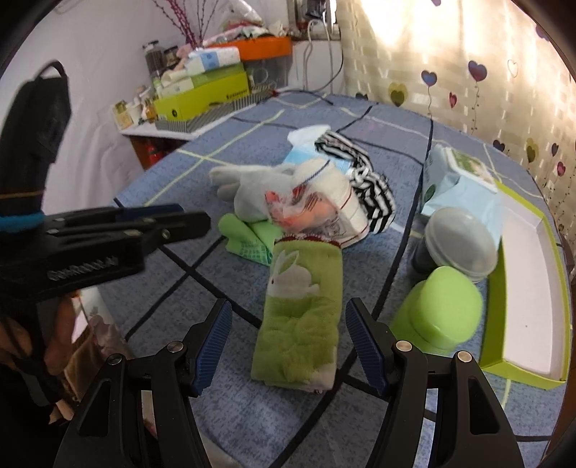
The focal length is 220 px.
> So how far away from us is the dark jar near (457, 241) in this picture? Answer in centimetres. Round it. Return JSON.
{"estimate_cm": 13}
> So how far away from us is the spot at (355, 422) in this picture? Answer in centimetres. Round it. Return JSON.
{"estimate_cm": 11}
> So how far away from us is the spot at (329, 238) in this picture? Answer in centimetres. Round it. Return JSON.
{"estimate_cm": 17}
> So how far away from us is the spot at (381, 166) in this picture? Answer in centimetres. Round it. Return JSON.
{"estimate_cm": 29}
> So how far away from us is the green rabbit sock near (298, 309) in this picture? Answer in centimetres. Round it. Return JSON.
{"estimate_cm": 14}
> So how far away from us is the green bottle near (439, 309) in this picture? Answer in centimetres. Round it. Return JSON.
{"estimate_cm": 10}
